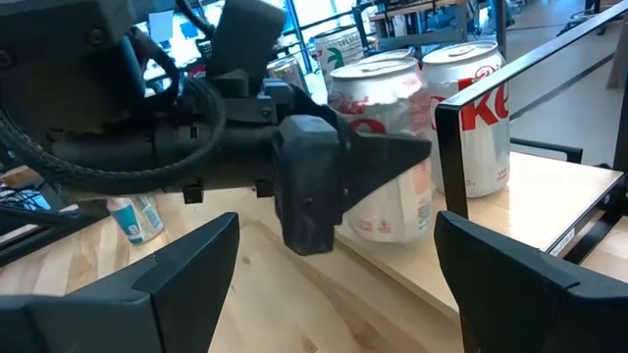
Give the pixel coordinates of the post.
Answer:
(450,162)

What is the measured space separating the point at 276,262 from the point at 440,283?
19.2 centimetres

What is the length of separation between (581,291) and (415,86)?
0.514 feet

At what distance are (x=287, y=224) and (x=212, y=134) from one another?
2.69 inches

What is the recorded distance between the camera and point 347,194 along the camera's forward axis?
0.183 metres

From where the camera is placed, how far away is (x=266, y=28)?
0.175 meters

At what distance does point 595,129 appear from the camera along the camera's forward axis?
6.283ft

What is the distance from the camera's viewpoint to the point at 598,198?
0.249m

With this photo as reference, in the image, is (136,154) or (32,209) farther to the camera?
(32,209)

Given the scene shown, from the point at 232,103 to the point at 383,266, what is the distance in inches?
6.76

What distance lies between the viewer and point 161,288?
61mm

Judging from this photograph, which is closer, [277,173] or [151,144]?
[277,173]

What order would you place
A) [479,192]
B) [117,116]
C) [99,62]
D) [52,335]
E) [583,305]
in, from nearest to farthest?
[52,335]
[583,305]
[99,62]
[117,116]
[479,192]

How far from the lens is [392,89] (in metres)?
0.196

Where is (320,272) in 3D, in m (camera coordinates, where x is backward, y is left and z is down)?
(-0.327, -0.007, 0.099)

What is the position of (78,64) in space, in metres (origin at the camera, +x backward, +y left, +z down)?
(-0.121, 0.089, -0.042)

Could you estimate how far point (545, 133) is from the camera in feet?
6.660

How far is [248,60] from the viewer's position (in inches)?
7.09
